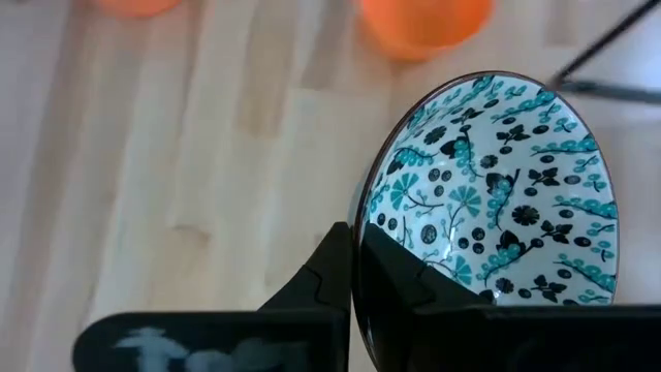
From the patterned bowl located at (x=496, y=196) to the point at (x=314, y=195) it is 6.4 inches.
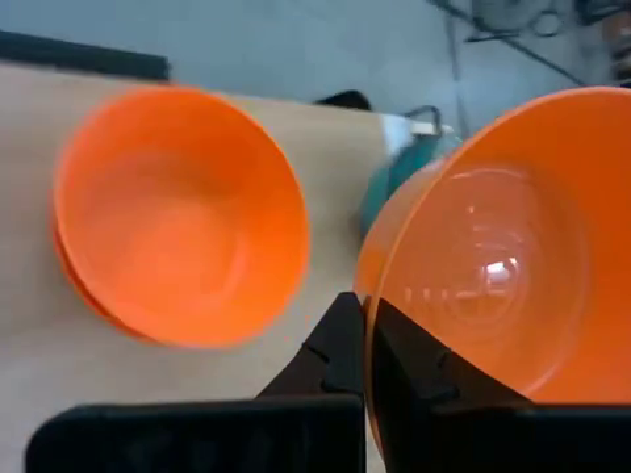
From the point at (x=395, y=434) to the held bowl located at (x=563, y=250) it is 4.2 inches.
